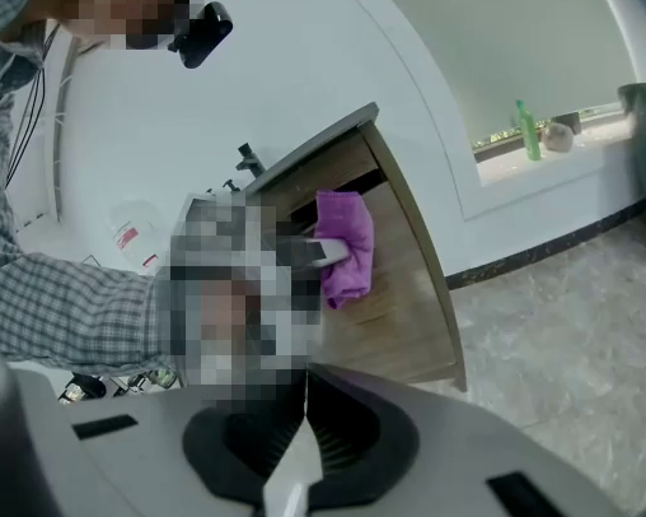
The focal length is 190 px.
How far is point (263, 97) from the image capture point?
0.56 meters

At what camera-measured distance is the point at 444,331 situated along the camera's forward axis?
0.35 meters

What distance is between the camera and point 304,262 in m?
0.19

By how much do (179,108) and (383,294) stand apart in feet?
3.49

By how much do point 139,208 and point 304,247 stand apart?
1414mm

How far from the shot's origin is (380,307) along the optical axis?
334 millimetres

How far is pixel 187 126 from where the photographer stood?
641 mm

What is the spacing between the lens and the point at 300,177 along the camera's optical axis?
0.25 meters

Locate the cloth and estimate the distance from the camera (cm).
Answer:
(355, 226), 23.5 cm

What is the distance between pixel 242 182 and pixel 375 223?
70.8 centimetres

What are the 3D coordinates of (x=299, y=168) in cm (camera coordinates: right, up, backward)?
(-3.0, 12.2, -24.6)

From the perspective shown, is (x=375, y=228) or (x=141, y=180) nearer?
(x=375, y=228)

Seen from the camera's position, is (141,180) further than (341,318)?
Yes

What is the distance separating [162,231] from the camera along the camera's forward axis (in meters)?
1.01

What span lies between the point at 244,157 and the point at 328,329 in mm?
646

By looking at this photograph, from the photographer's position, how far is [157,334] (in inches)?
4.45

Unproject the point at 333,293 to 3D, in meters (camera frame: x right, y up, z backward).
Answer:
(0.013, -0.041, -0.225)

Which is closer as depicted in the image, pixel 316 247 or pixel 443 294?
pixel 316 247
